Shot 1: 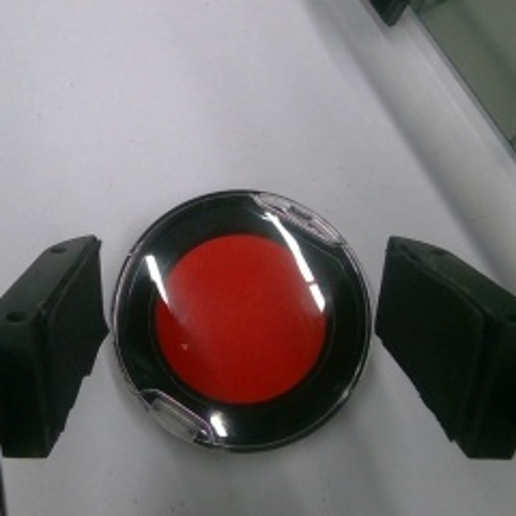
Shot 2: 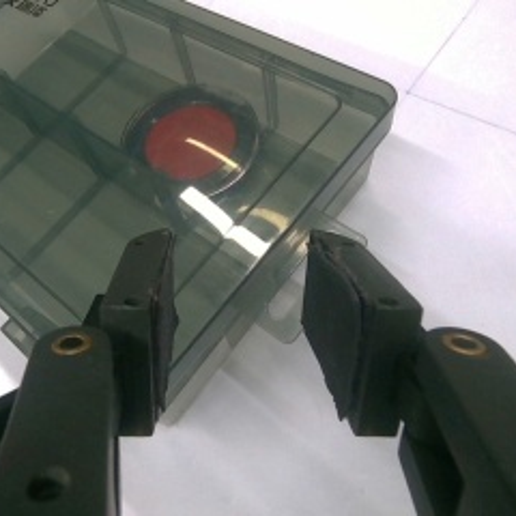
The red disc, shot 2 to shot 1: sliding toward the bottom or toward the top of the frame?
toward the bottom
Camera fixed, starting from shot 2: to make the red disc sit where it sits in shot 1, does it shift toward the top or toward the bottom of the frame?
toward the bottom
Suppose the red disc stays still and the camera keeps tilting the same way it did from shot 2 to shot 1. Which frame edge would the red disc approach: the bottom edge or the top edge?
the bottom edge
